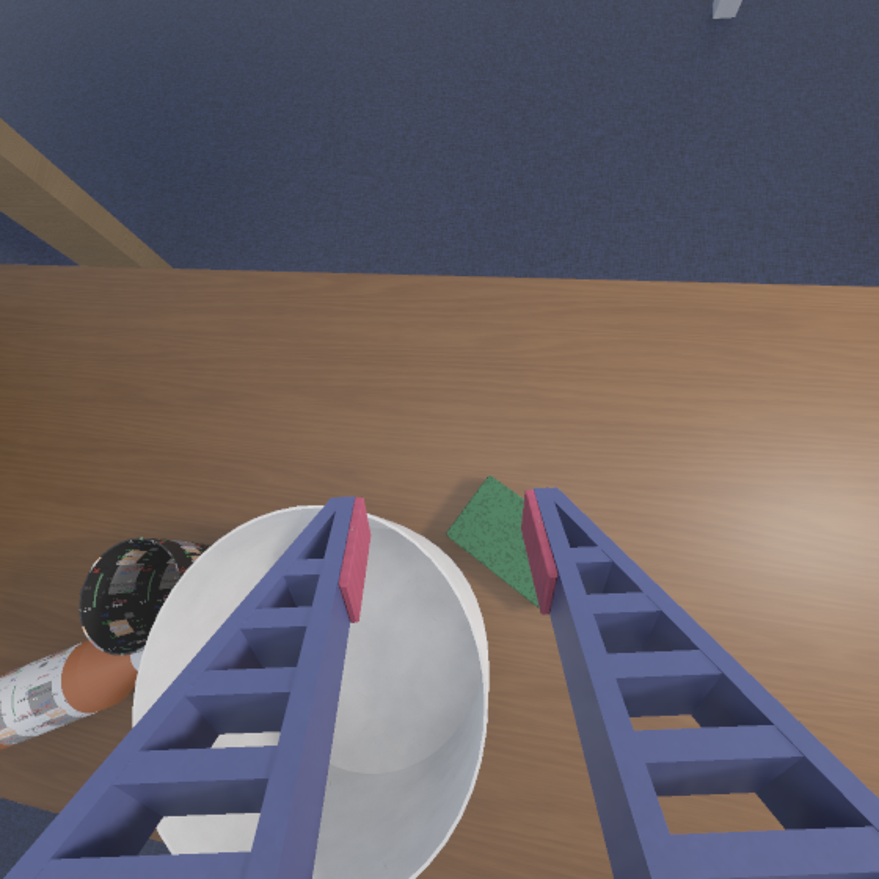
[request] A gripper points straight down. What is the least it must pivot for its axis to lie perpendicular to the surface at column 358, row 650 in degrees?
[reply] 0°
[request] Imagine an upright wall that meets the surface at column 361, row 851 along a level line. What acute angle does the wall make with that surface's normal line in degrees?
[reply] 89°
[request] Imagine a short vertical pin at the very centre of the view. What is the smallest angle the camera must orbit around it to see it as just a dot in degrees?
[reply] 17°
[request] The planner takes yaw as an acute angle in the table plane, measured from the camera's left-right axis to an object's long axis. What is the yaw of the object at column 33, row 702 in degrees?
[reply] 21°
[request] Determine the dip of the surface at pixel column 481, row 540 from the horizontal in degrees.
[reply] 0°
